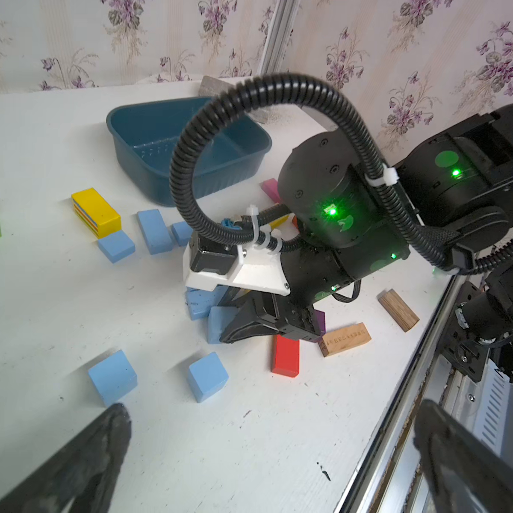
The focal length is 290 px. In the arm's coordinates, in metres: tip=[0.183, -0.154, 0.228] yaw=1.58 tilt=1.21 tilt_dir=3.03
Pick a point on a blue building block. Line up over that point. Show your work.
Blue building block: pixel (112, 375)
Going straight down, the gripper lands at: (197, 483)
Error right in the picture ≈ -0.090 m
Error up in the picture ≈ 0.068 m
Picture right, in the arm's axes = (cos(yaw), sin(yaw)) = (cos(1.58), sin(1.58)) = (-0.009, 1.000)
Picture up, in the arm's axes = (-sin(yaw), cos(yaw)) = (-1.000, -0.009)
Move = error right × picture right + error up × picture up = -0.090 × (-0.009, 1.000) + 0.068 × (-1.000, -0.009) = (-0.067, -0.091) m
Goal = tip + move = (0.183, -0.154) + (-0.067, -0.091) = (0.116, -0.245) m
Length of the move = √((-0.067)² + (-0.091)²) = 0.113 m
Lined up to begin with (within 0.02 m)? 0.113 ≥ 0.02, so no
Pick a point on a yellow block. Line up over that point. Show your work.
Yellow block: pixel (92, 207)
Going straight down, the gripper lands at: (197, 483)
Error right in the picture ≈ -0.174 m
Error up in the picture ≈ 0.246 m
Picture right, in the arm's axes = (cos(yaw), sin(yaw)) = (cos(1.58), sin(1.58)) = (-0.009, 1.000)
Picture up, in the arm's axes = (-sin(yaw), cos(yaw)) = (-1.000, -0.009)
Move = error right × picture right + error up × picture up = -0.174 × (-0.009, 1.000) + 0.246 × (-1.000, -0.009) = (-0.244, -0.176) m
Goal = tip + move = (0.183, -0.154) + (-0.244, -0.176) = (-0.061, -0.330) m
Length of the move = √((-0.244)² + (-0.176)²) = 0.301 m
Lined up to begin with (within 0.02 m)? 0.301 ≥ 0.02, so no
